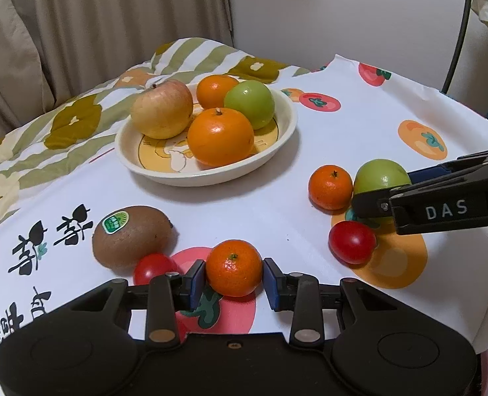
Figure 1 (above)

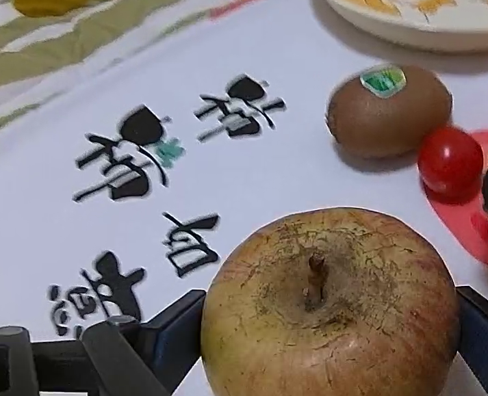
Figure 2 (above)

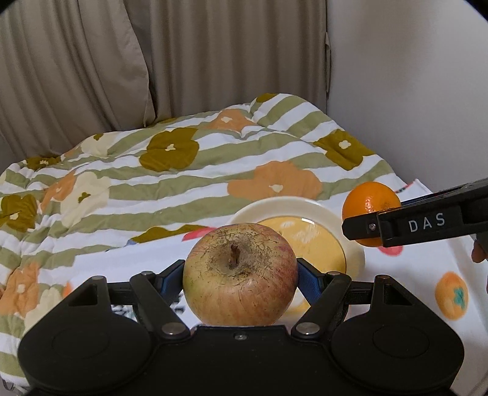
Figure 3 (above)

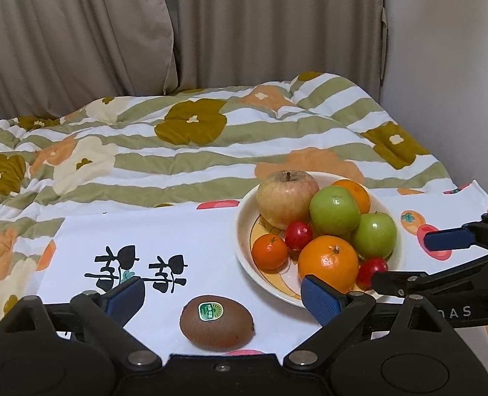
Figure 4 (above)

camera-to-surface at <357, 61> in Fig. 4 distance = 47.7 inches
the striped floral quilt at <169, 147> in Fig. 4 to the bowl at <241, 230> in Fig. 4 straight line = 24.6 inches
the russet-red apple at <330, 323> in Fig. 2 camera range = 4.4 inches
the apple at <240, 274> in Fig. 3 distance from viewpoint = 4.4 inches
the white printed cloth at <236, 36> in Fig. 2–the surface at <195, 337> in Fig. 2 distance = 10.1 inches
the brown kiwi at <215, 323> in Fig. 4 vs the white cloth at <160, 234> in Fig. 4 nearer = The brown kiwi
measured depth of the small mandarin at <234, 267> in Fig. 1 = 5.3 inches
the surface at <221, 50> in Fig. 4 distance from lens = 44.4 inches
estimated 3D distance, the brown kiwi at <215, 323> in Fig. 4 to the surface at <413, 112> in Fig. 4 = 49.6 inches
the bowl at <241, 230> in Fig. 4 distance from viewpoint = 11.8 inches
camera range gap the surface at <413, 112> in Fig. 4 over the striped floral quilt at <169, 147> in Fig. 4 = 7.5 inches
